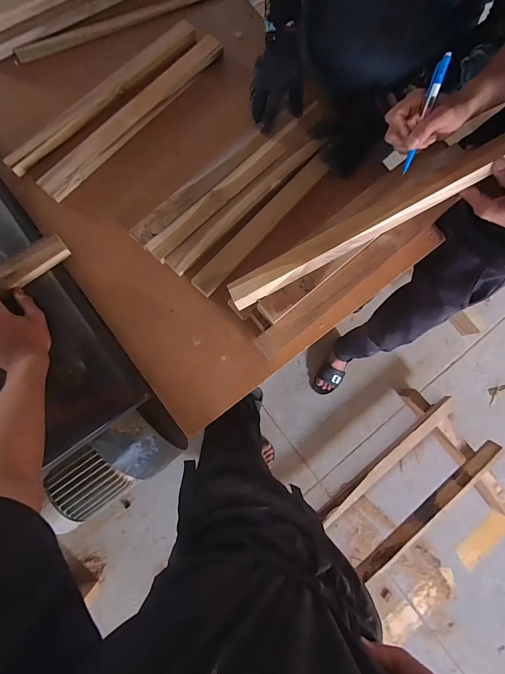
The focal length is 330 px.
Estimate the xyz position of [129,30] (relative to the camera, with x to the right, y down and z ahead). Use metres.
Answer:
(-0.252, -0.630, 0.679)

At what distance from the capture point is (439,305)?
74.4cm

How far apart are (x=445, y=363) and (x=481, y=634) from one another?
1.133 metres

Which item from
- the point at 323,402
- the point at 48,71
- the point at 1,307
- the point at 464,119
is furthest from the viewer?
the point at 323,402

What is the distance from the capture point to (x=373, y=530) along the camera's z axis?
1.393 metres

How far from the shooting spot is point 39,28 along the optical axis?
2.101ft

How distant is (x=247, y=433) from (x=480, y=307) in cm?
140.0

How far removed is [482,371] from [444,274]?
1.095 meters

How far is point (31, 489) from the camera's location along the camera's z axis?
1.054ft

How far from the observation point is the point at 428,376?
1.479 meters

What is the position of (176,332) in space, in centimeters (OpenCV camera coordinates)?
(-14.1, -0.9, 61.3)

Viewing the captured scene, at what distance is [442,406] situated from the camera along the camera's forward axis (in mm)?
1329

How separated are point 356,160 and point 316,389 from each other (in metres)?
0.941

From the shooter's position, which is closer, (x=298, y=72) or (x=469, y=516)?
(x=298, y=72)

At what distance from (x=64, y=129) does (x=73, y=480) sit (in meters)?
0.806

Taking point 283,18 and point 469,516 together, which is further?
point 469,516

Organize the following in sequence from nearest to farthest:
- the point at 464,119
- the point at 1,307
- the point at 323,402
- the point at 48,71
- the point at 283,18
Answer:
the point at 464,119
the point at 1,307
the point at 283,18
the point at 48,71
the point at 323,402

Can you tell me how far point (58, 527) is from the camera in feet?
2.840

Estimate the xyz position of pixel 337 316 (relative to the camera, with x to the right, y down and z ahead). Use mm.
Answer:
(166, -41, 649)

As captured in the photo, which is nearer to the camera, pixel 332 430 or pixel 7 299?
pixel 7 299

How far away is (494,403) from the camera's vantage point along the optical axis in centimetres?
154.0

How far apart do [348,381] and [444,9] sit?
115.8cm

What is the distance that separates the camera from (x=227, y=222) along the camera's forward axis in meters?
0.629
